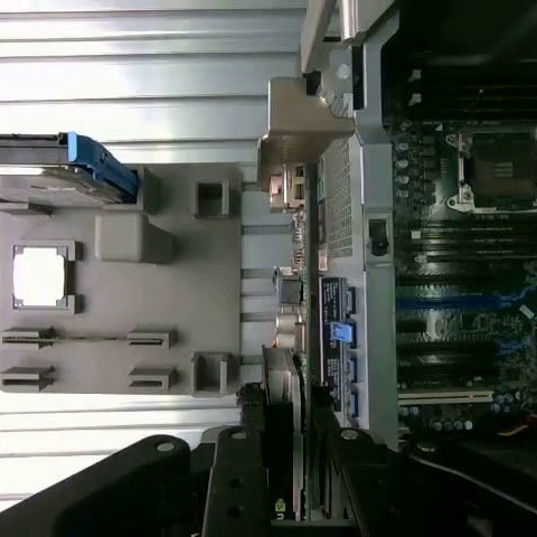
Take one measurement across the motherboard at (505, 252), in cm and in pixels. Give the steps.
Real size ~ 30.4 cm
Endpoints: (504, 71), (507, 414)
Apparent size = sqrt((507 - 504)**2 + (414 - 71)**2) = 343 px
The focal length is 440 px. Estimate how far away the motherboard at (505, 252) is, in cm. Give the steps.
Distance from the camera = focal length * real size / apparent size = 440 * 30.4 / 343 = 39.0 cm
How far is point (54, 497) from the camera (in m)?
0.079
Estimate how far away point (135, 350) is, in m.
0.392
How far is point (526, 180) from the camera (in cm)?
38.6
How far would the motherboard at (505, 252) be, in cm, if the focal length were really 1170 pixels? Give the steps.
Distance from the camera = focal length * real size / apparent size = 1170 * 30.4 / 343 = 103.7 cm
